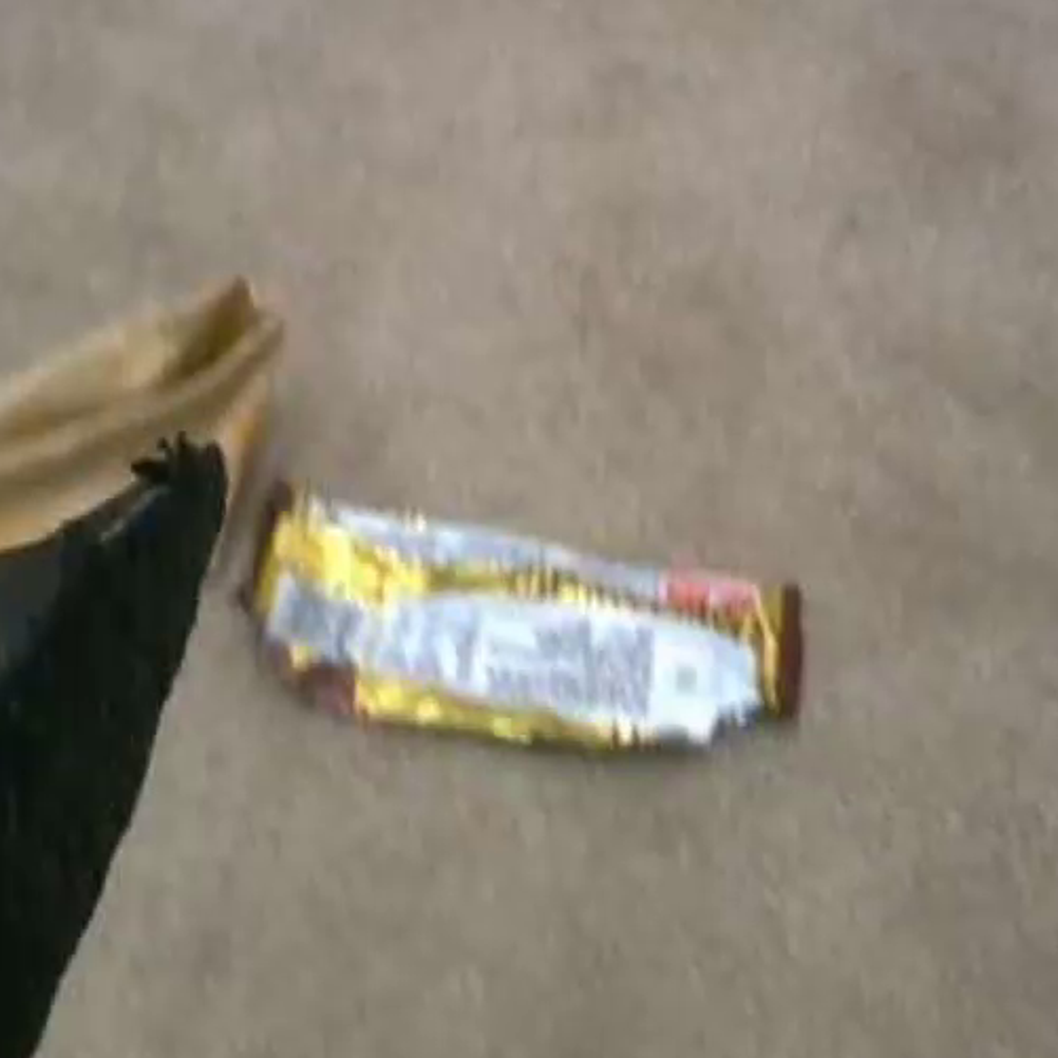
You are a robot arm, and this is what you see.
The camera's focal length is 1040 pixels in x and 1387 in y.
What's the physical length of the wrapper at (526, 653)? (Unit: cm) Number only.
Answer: 20.3
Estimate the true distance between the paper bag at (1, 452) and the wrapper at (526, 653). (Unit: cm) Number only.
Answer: 20.4
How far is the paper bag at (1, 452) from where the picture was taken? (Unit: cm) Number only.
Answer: 38.4
